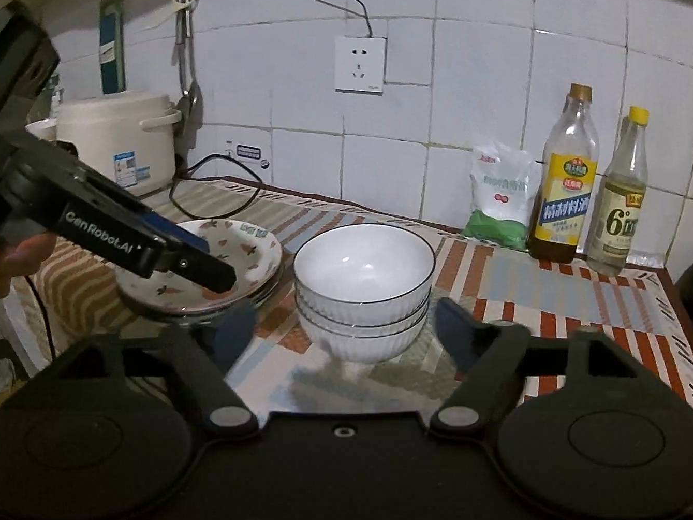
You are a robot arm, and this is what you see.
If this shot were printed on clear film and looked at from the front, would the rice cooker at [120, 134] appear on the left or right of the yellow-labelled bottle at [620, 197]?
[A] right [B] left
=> B
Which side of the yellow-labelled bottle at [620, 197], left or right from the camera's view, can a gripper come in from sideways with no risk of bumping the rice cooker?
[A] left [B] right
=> B
